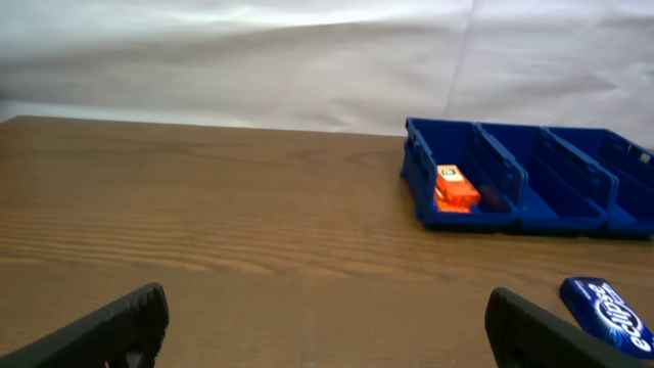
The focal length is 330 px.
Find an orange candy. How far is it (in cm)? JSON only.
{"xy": [456, 189], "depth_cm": 38.7}
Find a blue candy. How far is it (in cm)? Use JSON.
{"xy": [603, 313], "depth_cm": 27.2}
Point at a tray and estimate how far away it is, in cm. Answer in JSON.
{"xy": [521, 209], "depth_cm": 35.8}
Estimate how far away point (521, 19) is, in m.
0.508
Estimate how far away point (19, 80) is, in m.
0.586
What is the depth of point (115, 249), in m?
0.337
